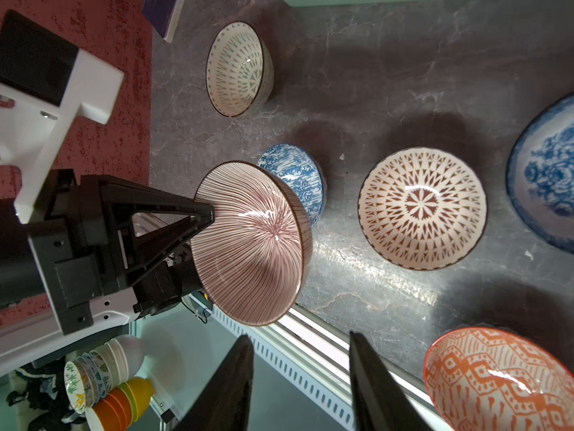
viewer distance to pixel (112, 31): 542 mm
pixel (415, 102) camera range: 267 mm
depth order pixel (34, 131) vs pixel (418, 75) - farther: Pixel (418, 75)
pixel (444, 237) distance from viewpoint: 246 mm
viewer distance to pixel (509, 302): 242 mm
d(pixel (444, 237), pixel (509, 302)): 91 mm
